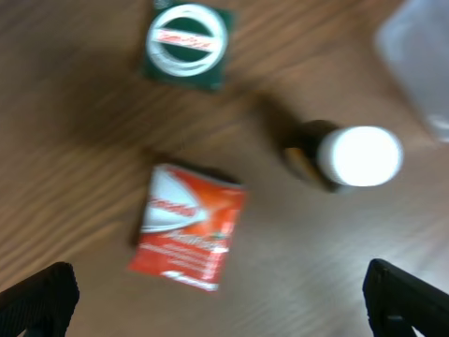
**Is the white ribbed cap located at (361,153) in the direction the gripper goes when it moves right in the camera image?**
yes

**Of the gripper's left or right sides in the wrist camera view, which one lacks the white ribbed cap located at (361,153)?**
left

